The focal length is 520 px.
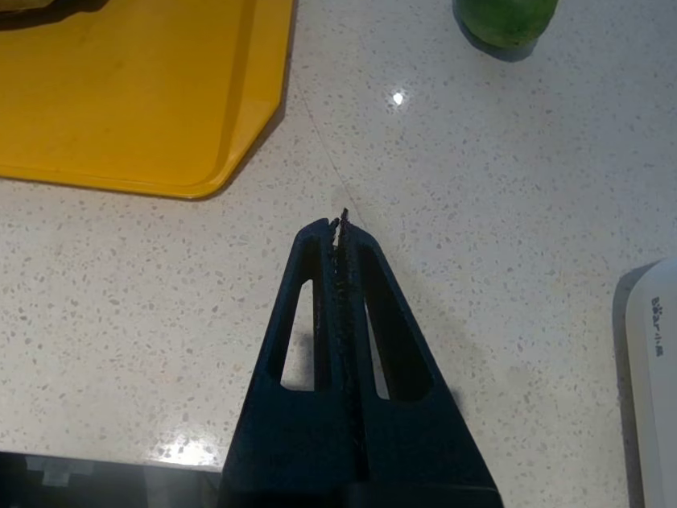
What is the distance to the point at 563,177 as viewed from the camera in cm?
38.6

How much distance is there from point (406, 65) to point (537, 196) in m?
0.13

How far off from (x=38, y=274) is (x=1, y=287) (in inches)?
0.92

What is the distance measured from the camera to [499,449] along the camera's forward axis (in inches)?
12.72

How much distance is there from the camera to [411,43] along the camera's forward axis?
399 mm

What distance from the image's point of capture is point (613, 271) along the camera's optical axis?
37.1cm

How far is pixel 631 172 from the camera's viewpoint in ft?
1.30

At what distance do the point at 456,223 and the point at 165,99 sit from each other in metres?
0.22

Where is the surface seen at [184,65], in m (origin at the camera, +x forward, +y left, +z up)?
(0.371, 0.112, 0.137)

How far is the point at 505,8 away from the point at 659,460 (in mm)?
294

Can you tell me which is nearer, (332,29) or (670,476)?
(670,476)

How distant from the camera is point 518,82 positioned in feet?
1.32

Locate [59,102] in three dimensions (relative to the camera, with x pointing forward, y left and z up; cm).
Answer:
(34.7, 19.4, 10.6)

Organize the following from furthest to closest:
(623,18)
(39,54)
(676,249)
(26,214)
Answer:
(623,18) > (676,249) > (39,54) > (26,214)

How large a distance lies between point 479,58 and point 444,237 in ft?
0.48

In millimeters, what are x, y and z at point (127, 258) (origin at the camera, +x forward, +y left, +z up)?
(321, 134, -3)

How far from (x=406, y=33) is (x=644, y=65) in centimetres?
18.5

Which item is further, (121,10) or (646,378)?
(121,10)

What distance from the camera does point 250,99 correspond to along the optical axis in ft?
1.11

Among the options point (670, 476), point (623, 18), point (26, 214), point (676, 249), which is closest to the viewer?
point (670, 476)

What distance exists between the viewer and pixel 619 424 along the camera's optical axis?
1.115ft

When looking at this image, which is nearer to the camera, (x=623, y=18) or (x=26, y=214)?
(x=26, y=214)

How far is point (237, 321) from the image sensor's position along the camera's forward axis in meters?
0.32
